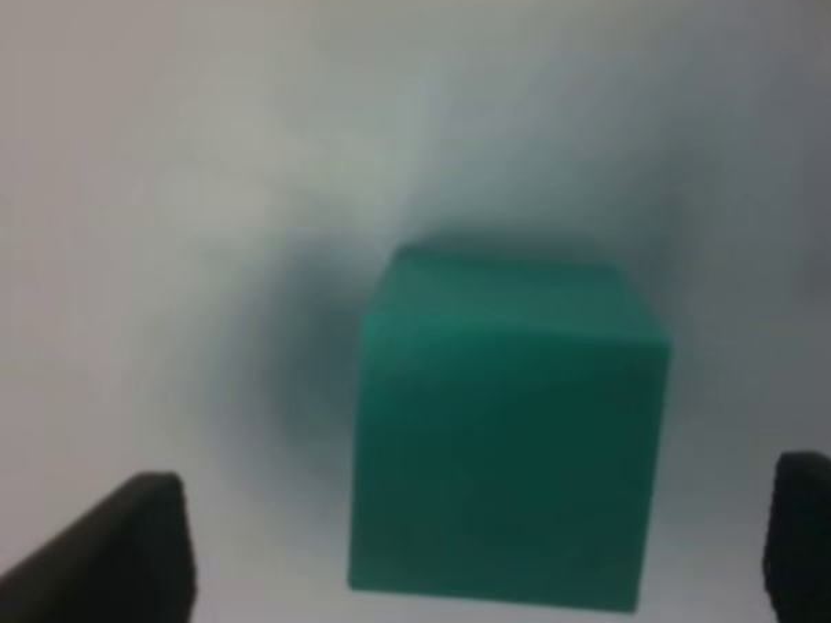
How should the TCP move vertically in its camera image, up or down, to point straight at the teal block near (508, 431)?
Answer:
up
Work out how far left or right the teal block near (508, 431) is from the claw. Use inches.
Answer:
right 0.2
